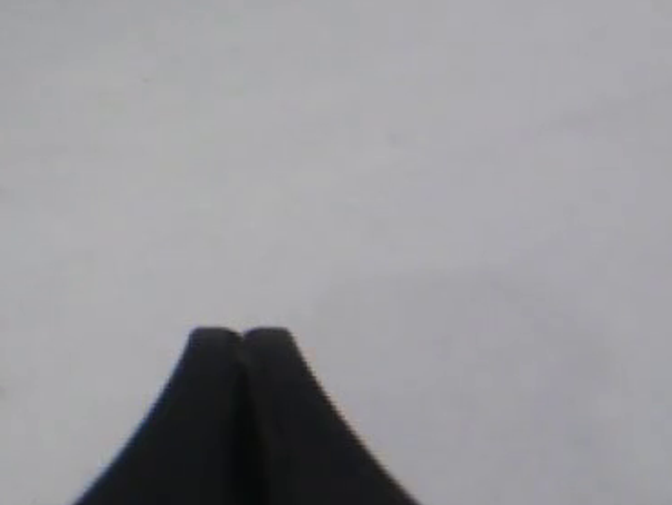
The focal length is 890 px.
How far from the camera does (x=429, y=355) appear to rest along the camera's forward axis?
0.279m

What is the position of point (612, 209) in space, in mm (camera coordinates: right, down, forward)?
(96, -16, 324)

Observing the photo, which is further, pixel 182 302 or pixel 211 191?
pixel 211 191

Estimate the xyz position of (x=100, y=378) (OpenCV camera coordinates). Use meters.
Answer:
(-0.071, 0.038, 0.269)

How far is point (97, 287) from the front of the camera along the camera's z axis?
292mm

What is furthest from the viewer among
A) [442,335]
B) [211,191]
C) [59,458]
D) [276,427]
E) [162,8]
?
[162,8]

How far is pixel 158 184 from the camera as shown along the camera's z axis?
32.7cm

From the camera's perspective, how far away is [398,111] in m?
0.358

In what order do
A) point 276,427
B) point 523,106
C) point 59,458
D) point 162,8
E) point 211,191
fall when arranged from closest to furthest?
1. point 276,427
2. point 59,458
3. point 211,191
4. point 523,106
5. point 162,8

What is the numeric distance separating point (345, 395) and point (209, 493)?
0.189 meters

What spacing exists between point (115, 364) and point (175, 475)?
0.649 ft

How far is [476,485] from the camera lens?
0.825 feet

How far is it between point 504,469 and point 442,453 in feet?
0.054

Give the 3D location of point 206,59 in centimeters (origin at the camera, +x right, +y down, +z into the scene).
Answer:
(-5.7, -8.5, 38.2)

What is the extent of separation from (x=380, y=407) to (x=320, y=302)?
0.042 metres

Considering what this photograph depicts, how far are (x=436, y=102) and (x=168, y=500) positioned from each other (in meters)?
0.301

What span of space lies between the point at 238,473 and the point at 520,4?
35.5 cm

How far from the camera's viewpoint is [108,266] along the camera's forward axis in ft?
0.979

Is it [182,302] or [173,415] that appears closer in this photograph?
[173,415]

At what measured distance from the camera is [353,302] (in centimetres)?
29.2

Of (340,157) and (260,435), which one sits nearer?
(260,435)

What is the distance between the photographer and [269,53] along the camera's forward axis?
38.4 centimetres

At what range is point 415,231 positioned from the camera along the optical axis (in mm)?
314
